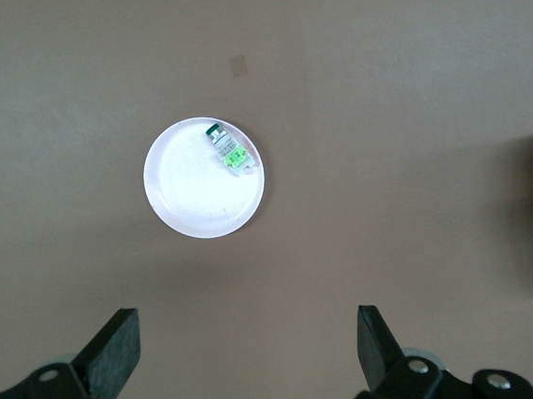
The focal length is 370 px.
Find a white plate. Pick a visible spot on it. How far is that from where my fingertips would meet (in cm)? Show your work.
Where the fingertips would meet: pixel (251, 314), depth ≈ 16.4 cm
White plate: pixel (196, 195), depth ≈ 58.1 cm
Ahead = object depth - fingertip depth = 58.1 - 16.4 = 41.7 cm
Right of the fingertips ≈ -11.2 cm
Down from the fingertips ≈ -3.1 cm
Straight-line distance = √(ahead² + right² + down²) = √(41.7² + (-11.2)² + (-3.1)²) = 43.3 cm
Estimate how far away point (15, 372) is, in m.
0.635
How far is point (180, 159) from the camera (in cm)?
57.6
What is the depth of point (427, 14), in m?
0.534
